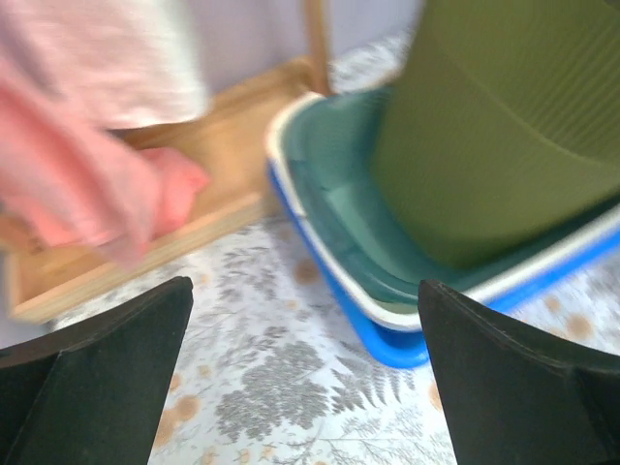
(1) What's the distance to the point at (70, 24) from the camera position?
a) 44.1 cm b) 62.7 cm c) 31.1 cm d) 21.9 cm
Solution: c) 31.1 cm
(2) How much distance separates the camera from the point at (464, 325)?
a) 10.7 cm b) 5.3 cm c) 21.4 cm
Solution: a) 10.7 cm
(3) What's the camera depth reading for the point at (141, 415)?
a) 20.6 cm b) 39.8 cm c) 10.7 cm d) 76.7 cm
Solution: c) 10.7 cm
